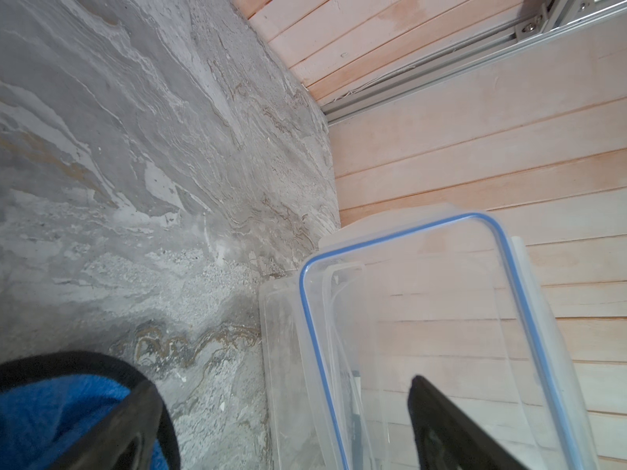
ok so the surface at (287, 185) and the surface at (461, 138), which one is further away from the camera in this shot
The surface at (461, 138)
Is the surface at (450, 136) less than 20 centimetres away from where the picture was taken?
No
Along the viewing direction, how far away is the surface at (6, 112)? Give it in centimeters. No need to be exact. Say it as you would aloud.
Ten centimetres
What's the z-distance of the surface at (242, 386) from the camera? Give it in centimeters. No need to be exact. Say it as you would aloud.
Twenty-two centimetres
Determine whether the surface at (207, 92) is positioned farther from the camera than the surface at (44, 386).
Yes
